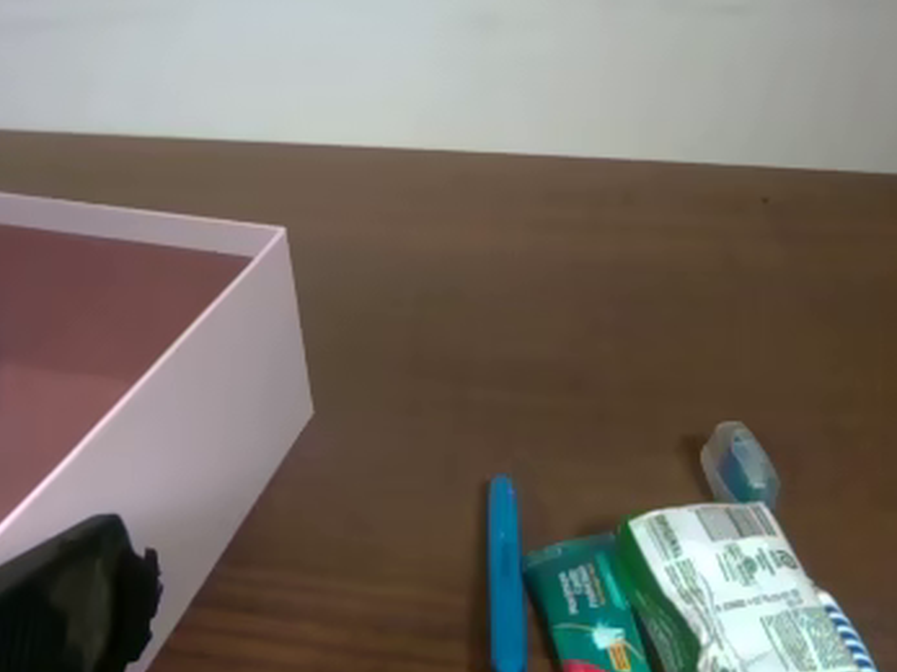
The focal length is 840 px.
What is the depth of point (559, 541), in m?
0.310
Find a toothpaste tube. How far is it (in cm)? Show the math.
Position in the image: (575, 588)
Edge pixels: (555, 648), (634, 624)
Size in pixels = √((634 - 555)² + (648 - 624)²) = 83 px
Real size ≈ 2.6 cm
Distance from the camera = focal length × real size / size in pixels = 840 × 2.6 / 83 = 26.3 cm
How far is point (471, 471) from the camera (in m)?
0.342
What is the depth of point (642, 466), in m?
0.345
